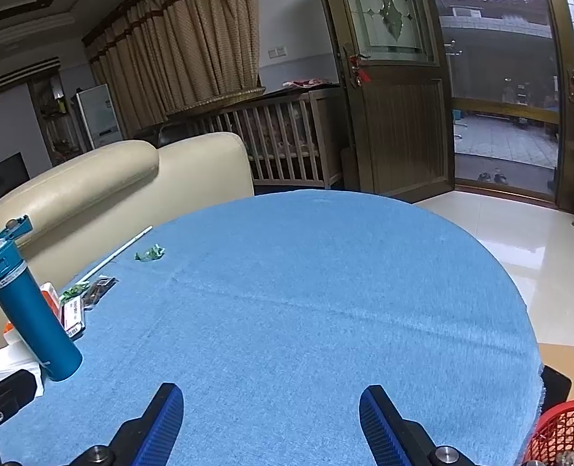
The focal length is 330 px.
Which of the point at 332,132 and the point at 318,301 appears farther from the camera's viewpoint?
the point at 332,132

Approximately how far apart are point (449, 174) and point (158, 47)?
10.763 feet

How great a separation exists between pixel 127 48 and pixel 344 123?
3124 millimetres

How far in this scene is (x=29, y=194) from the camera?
0.59 m

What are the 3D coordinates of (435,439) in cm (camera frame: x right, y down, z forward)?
(13.1, 16.7, 21.9)

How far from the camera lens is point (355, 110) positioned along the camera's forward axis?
5.957 feet

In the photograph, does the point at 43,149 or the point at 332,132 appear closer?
the point at 332,132

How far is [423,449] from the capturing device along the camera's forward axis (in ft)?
0.23

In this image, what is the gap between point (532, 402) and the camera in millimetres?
225

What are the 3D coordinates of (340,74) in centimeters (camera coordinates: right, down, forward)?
(31.2, -93.5, 174.8)

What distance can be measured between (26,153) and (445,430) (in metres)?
4.96

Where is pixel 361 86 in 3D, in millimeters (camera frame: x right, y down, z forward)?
(435, -869, 1763)

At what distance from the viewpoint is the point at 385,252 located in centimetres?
51.7

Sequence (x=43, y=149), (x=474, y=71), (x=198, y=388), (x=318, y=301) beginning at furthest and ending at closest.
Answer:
(x=43, y=149), (x=474, y=71), (x=318, y=301), (x=198, y=388)

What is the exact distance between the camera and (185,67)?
317.1 centimetres

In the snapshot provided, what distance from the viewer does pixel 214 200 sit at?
1.03 metres

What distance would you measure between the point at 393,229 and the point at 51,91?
197.69 inches

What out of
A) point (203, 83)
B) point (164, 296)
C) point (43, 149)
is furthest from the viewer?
point (43, 149)

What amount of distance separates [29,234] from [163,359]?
19.53 inches

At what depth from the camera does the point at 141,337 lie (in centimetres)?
41.8

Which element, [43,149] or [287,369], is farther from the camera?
[43,149]

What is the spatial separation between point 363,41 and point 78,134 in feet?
13.30

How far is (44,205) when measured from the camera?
1.975ft
